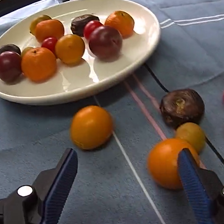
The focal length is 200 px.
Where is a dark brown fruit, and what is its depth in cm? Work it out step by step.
Position in the image: (181, 106)
Endpoints: (160, 112), (204, 103)
Apparent size = √((204 - 160)² + (112 - 103)²) = 45 px
True size ≈ 4.1 cm
Depth = focal length · true size / apparent size = 200 · 4.1 / 45 = 18.2 cm
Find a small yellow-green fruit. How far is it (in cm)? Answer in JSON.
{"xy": [191, 136], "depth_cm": 14.9}
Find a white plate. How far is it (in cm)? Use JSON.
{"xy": [78, 91], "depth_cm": 17.3}
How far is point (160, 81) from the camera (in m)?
0.223
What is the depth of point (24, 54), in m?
0.213
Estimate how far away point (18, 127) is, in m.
0.190
